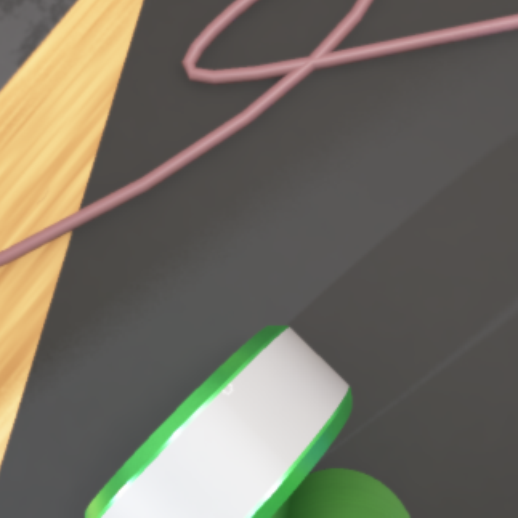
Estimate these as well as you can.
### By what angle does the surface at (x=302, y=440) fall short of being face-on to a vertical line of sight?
37°

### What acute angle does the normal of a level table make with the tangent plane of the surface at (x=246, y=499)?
80°

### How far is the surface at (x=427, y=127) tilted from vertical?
90°

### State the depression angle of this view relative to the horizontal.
82°

